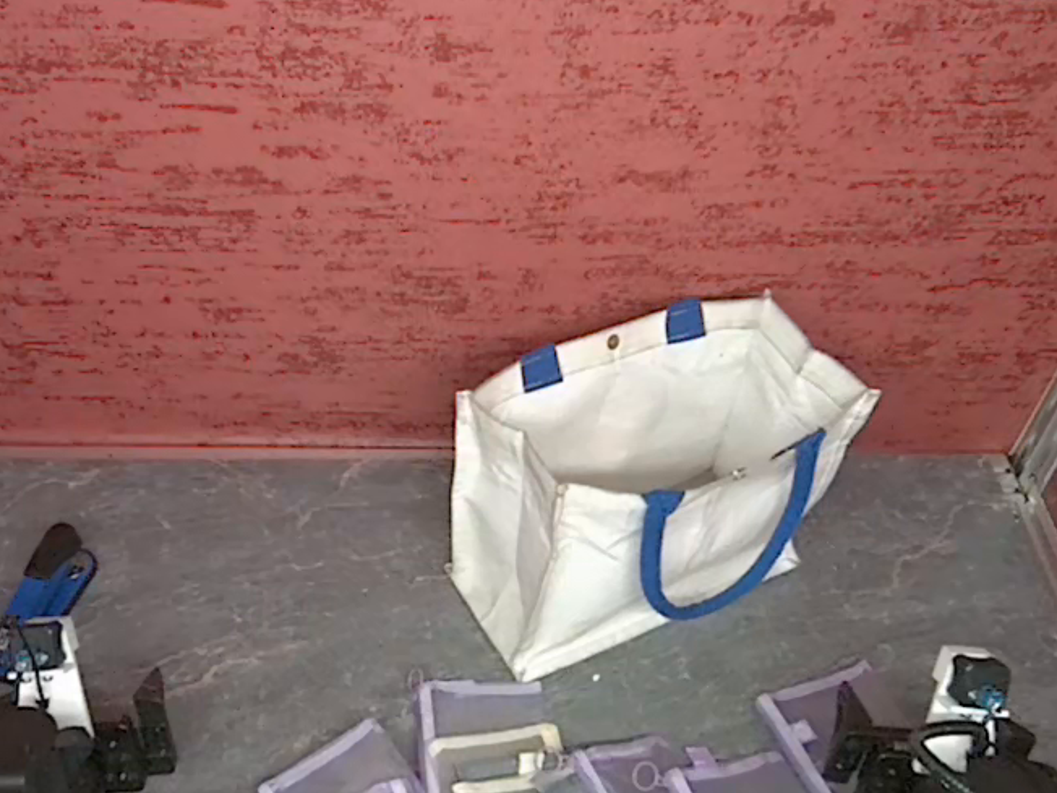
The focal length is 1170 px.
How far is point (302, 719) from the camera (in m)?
1.033
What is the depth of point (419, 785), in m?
0.948
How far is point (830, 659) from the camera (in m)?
1.075
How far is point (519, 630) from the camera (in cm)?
105.1
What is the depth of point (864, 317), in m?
1.122
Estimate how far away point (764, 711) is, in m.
1.031
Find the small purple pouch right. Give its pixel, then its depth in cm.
(801, 717), 102.2 cm
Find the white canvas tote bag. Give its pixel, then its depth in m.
(671, 461), 1.144 m
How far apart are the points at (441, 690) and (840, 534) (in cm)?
45.3
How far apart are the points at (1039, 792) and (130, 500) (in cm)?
84.8
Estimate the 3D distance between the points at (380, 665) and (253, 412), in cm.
32.7
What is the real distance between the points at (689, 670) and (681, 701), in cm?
3.3
